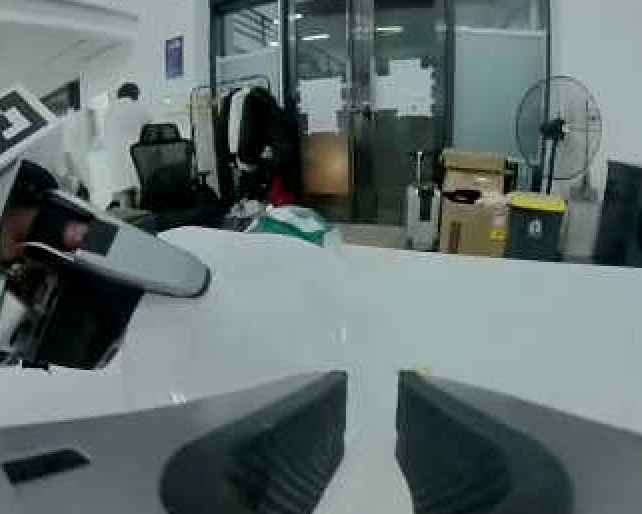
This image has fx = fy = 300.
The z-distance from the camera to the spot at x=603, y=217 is 1.72 metres.
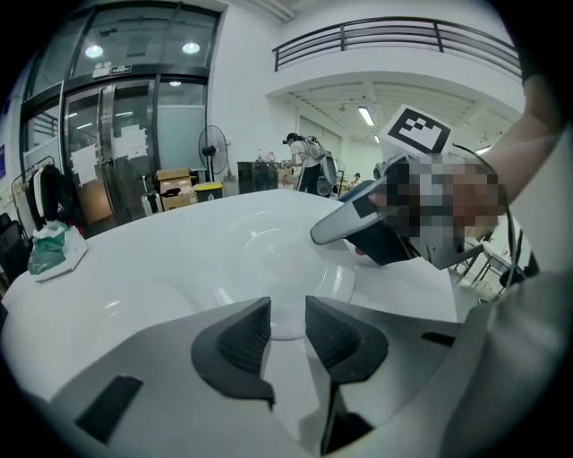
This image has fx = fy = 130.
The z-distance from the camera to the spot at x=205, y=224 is 0.26 metres.
